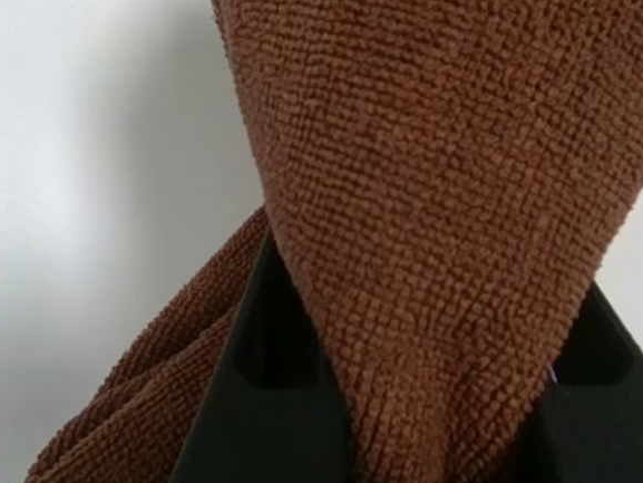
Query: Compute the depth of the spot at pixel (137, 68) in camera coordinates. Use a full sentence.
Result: Measured from the camera, the spot at pixel (137, 68) is 0.219 meters away.
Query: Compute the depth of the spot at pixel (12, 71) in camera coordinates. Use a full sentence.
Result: Measured from the camera, the spot at pixel (12, 71) is 0.226 meters away.
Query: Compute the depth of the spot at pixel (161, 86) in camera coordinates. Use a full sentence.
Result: Measured from the camera, the spot at pixel (161, 86) is 0.219 meters away.
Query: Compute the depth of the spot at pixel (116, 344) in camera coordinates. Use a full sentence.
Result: Measured from the camera, the spot at pixel (116, 344) is 0.234 meters away.
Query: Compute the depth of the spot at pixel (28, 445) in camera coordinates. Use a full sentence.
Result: Measured from the camera, the spot at pixel (28, 445) is 0.244 meters away.
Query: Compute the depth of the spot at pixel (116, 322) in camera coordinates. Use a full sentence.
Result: Measured from the camera, the spot at pixel (116, 322) is 0.232 meters away.
